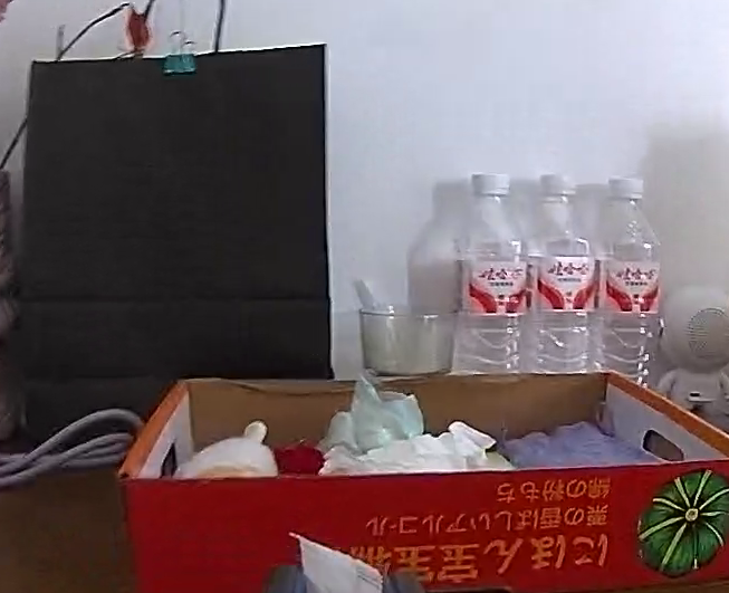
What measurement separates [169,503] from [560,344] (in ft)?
1.424

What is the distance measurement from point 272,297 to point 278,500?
0.280 m

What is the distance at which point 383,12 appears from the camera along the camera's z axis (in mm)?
731

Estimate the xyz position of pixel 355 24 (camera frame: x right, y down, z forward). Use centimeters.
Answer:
(-0.7, -24.7, 73.0)

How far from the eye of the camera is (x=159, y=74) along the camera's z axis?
2.082ft

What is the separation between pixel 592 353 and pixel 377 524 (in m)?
0.395

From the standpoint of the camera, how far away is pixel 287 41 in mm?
728

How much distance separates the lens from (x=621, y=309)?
710mm

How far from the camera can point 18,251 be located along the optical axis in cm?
68.1

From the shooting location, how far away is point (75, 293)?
0.632 m

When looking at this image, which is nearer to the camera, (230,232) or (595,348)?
(230,232)

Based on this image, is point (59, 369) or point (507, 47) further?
point (507, 47)

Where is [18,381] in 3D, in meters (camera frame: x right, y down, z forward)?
(-0.305, 0.070, 0.691)

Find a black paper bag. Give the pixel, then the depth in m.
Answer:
(178,229), 0.634 m

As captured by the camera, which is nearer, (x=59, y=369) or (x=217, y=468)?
(x=217, y=468)

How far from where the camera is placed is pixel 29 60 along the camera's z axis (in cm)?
71.4

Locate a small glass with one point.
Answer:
(403,341)

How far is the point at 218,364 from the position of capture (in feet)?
2.099

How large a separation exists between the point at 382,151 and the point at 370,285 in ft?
0.398
